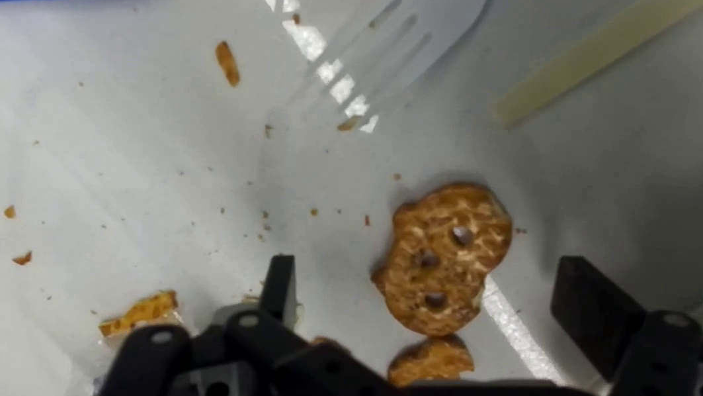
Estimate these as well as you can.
[INFO] width across the brown pretzel crisp at pixel [448, 259]: 3.7 cm
[INFO] the brown pretzel crisp at pixel [448, 259] longest dimension: 5.9 cm
[INFO] direct distance the brown pretzel crisp at pixel [448, 259]–the pale utensil handle at pixel [592, 53]: 7.6 cm
[INFO] greater camera distance (the brown pretzel crisp at pixel [448, 259], the pale utensil handle at pixel [592, 53]): the brown pretzel crisp
